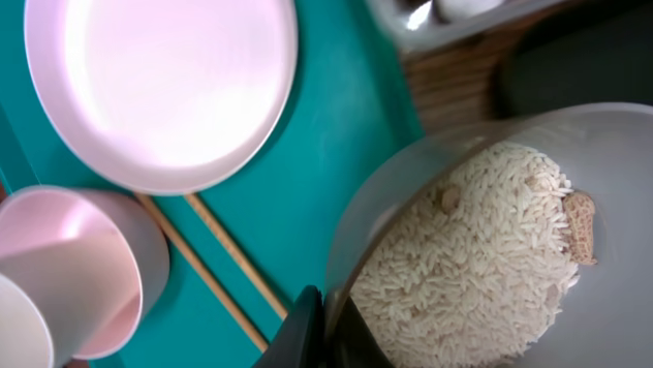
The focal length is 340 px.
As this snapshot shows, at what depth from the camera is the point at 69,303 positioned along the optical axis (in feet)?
0.60

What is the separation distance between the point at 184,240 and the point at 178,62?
0.12 m

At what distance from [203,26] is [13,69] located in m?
0.16

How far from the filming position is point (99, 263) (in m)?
0.21

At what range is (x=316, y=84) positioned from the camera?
0.21 meters

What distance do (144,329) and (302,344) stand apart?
0.27 meters

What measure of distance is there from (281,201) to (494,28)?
0.17 meters

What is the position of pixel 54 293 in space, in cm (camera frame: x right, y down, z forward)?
(-14.6, 5.9, 17.7)

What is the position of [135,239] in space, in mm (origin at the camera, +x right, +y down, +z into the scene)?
(-123, 36, 213)

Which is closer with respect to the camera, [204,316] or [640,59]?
[640,59]

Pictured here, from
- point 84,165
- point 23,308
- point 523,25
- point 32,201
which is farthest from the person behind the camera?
point 84,165

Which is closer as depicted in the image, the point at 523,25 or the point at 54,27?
the point at 523,25

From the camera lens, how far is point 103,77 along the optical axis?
0.23m

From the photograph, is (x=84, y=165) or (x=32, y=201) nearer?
(x=32, y=201)

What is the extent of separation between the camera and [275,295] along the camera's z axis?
9.46 inches

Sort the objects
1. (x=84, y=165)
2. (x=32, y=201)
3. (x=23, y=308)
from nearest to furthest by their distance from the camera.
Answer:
(x=23, y=308) → (x=32, y=201) → (x=84, y=165)

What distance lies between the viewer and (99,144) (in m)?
0.23

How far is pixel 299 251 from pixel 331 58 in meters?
0.13

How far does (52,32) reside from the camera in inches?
8.65

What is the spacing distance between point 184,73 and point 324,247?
5.92 inches

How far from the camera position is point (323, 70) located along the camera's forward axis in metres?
0.21

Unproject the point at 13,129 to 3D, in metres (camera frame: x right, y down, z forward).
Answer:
(-0.242, -0.042, 0.255)

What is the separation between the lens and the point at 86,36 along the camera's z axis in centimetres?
22.3
